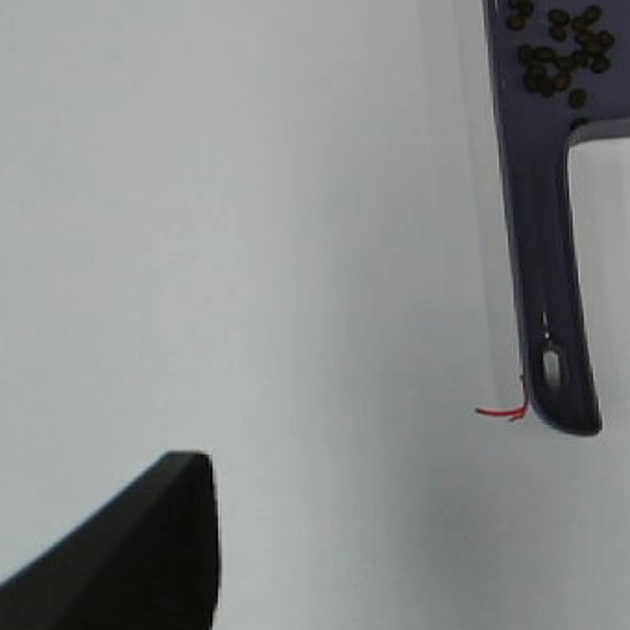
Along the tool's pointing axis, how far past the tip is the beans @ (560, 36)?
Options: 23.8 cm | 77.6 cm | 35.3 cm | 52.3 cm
35.3 cm
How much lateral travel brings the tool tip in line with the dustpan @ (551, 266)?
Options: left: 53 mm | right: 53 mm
right: 53 mm
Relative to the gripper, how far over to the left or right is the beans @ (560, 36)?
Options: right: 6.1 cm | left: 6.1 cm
right: 6.1 cm
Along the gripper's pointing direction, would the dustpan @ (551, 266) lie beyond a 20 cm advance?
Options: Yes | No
Yes
